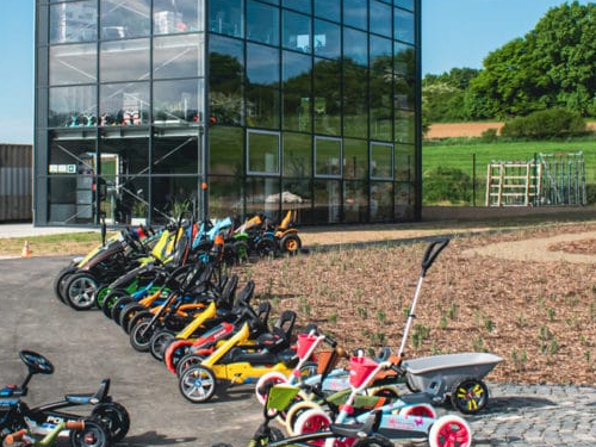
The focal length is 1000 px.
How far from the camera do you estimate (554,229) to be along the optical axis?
101 ft

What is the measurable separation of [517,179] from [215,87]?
96.9ft

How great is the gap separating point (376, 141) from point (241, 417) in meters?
29.6

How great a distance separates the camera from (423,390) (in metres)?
8.14

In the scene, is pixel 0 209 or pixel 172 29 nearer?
pixel 172 29

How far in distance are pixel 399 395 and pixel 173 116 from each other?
2256 centimetres

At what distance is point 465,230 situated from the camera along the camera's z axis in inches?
1212

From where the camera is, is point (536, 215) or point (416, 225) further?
point (536, 215)

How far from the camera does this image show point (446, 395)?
8209 mm

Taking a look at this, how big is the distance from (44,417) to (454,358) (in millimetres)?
3339

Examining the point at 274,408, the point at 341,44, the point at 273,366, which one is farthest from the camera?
the point at 341,44

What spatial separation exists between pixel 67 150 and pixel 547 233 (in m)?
14.9

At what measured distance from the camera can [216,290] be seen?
39.1ft

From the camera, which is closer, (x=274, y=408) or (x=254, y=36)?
(x=274, y=408)

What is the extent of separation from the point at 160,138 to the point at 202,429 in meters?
22.5

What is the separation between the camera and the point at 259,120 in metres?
31.4

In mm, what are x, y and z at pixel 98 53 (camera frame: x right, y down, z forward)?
(-6293, -5370, 30868)

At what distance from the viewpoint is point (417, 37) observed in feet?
133

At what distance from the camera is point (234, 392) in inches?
380

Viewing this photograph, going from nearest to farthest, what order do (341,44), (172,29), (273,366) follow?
(273,366), (172,29), (341,44)

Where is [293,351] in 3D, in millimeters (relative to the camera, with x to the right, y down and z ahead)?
(-50, 1244, 9968)

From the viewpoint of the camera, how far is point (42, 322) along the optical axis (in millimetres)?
13363

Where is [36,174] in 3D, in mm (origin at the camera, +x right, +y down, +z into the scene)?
(-8389, -1574, 31588)
